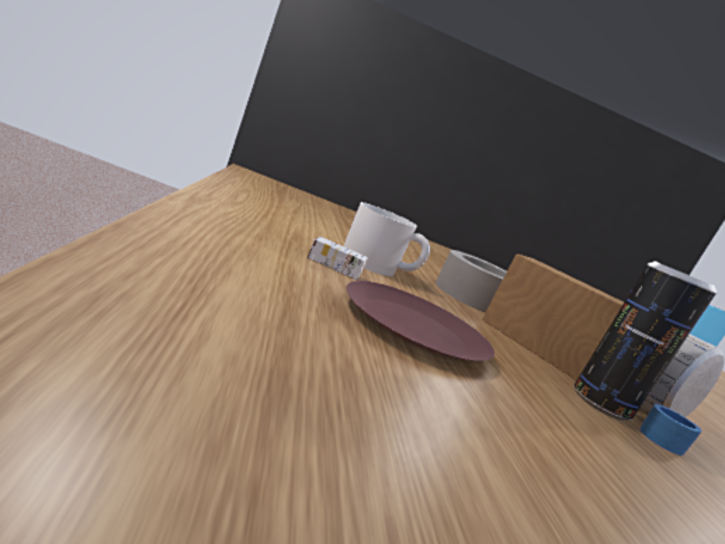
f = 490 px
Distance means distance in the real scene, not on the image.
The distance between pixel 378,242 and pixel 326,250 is 84 mm.
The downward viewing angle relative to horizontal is 13 deg.
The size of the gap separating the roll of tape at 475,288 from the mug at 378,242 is 56 mm.
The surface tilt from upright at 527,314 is 0 deg.
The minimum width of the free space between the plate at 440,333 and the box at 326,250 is 29 mm.
